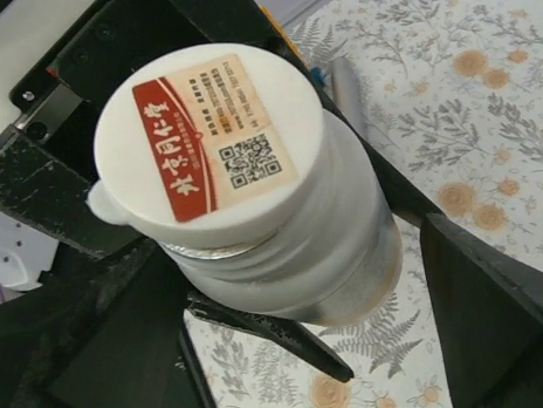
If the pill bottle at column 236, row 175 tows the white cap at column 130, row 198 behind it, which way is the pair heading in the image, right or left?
Right.
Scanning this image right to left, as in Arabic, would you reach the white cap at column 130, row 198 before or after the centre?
After.
